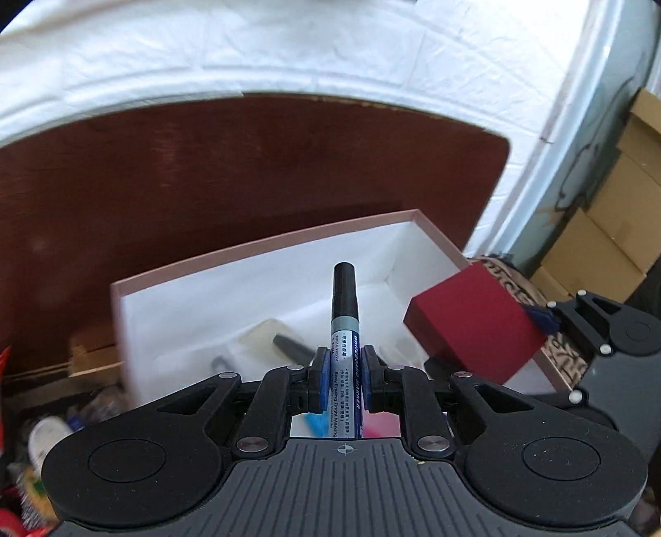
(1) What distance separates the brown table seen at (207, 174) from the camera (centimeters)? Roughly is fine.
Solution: 19 centimeters.
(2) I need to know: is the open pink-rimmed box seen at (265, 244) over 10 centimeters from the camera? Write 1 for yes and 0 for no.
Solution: 1
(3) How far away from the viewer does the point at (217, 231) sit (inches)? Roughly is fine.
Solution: 9 inches.
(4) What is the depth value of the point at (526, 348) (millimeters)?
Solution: 174 millimeters.
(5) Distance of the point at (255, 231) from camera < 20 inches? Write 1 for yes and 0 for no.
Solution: 1
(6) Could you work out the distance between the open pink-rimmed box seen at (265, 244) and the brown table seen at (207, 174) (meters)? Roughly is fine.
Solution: 0.07 meters.
